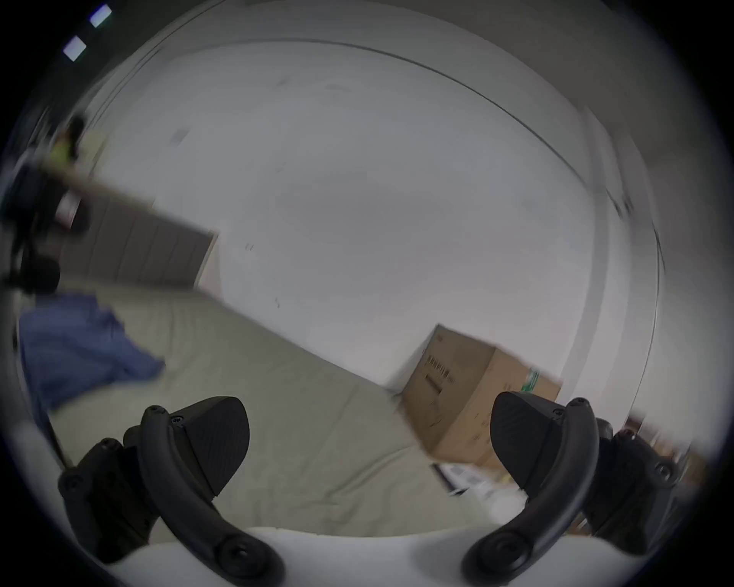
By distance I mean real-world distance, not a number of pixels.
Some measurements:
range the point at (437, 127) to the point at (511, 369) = 1.7m
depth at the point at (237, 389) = 0.5m
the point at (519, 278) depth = 1.3m
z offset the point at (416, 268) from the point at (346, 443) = 0.7m
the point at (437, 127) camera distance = 1.3m
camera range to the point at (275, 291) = 1.2m
